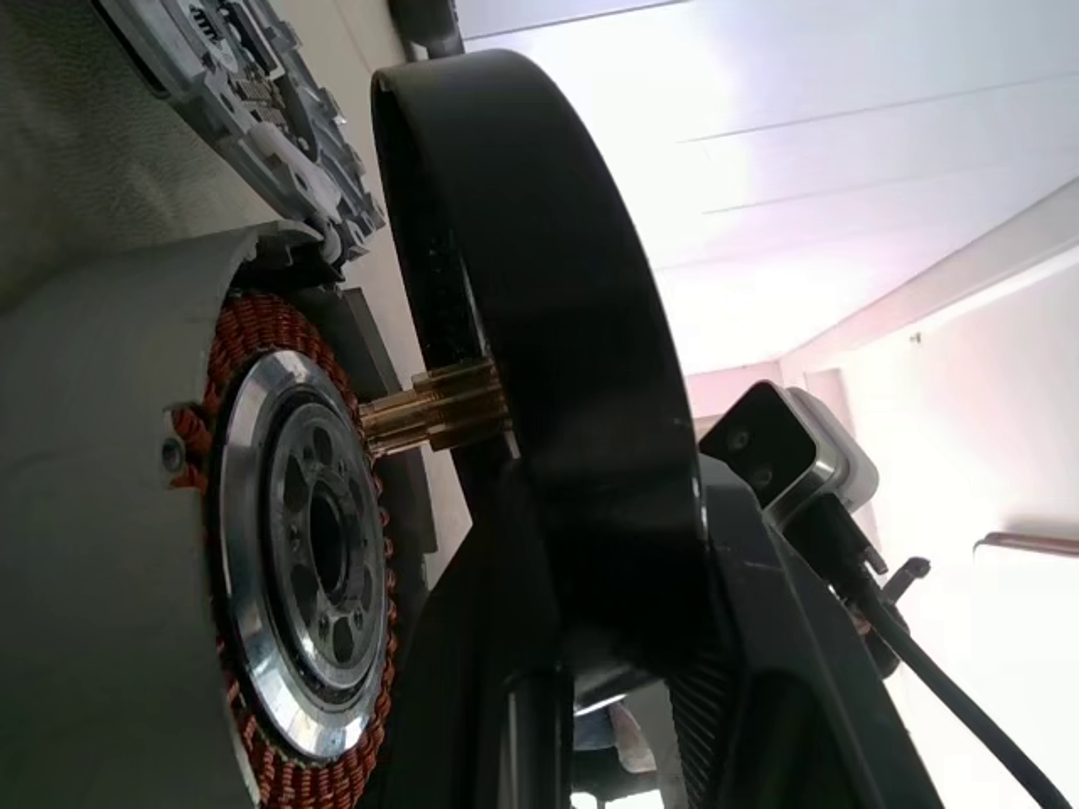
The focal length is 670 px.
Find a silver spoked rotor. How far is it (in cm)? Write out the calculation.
Location: (297, 498)
Endpoints: (286, 351), (319, 759)
Apparent size = √((319 - 286)² + (759 - 351)²) = 409 px
True size ≈ 6.9 cm
Depth = focal length × true size / apparent size = 670 × 6.9 / 409 = 11.3 cm
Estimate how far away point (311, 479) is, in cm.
11.4
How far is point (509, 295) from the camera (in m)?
0.06
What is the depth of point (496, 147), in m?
0.07
